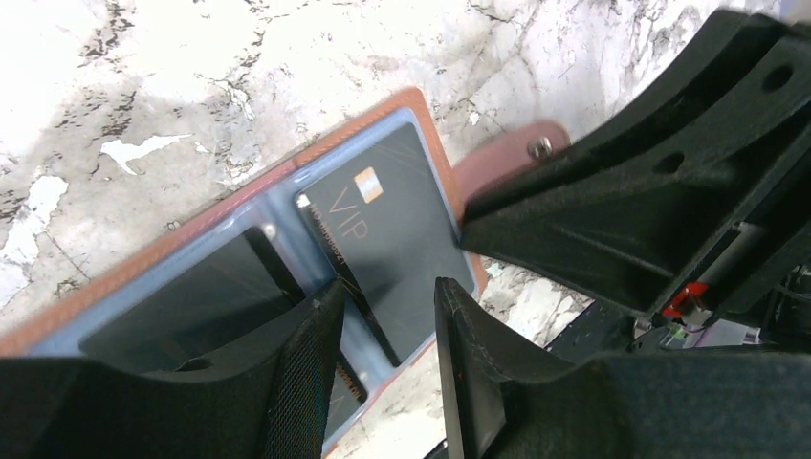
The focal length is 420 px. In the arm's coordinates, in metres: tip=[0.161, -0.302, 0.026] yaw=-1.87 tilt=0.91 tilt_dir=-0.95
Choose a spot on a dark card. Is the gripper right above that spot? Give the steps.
Dark card: pixel (191, 297)
Going straight down, the gripper lands at: (366, 276)
Error right in the picture ≈ -0.061 m
Error up in the picture ≈ 0.004 m
Picture right, in the arm's axes = (cos(yaw), sin(yaw)) = (cos(-1.87), sin(-1.87)) = (-0.295, -0.956)
Picture up, in the arm's axes = (-sin(yaw), cos(yaw)) = (0.956, -0.295)
Move = error right · picture right + error up · picture up = -0.061 · (-0.295, -0.956) + 0.004 · (0.956, -0.295) = (0.022, 0.057) m
New position = tip + move = (0.161, -0.302) + (0.022, 0.057) = (0.183, -0.245) m
Length of the move = √(0.022² + 0.057²) = 0.061 m
Lined up (within 0.02 m)? 0.061 ≥ 0.02, so no
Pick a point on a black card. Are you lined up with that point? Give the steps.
Black card: pixel (392, 240)
Going straight down, the gripper lands at: (366, 276)
Error right in the picture ≈ 0.012 m
Error up in the picture ≈ 0.013 m
Picture right, in the arm's axes = (cos(yaw), sin(yaw)) = (cos(-1.87), sin(-1.87)) = (-0.295, -0.956)
Picture up, in the arm's axes = (-sin(yaw), cos(yaw)) = (0.956, -0.295)
Move = error right · picture right + error up · picture up = 0.012 · (-0.295, -0.956) + 0.013 · (0.956, -0.295) = (0.009, -0.015) m
New position = tip + move = (0.161, -0.302) + (0.009, -0.015) = (0.170, -0.317) m
Length of the move = √(0.009² + (-0.015)²) = 0.017 m
Lined up (within 0.02 m)? 0.017 < 0.02, so yes
